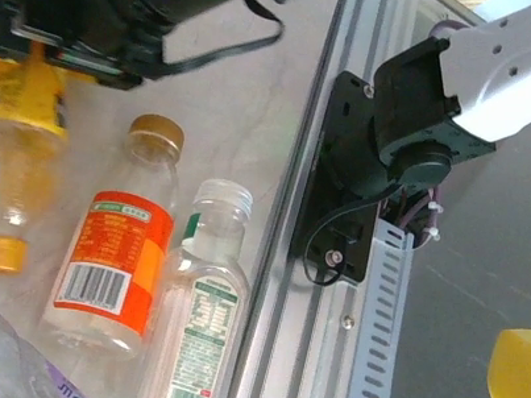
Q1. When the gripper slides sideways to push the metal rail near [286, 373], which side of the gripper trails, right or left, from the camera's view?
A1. left

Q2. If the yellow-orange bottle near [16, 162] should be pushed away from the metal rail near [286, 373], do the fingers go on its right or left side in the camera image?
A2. right

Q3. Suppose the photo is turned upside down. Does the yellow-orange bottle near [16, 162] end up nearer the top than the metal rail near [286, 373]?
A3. no

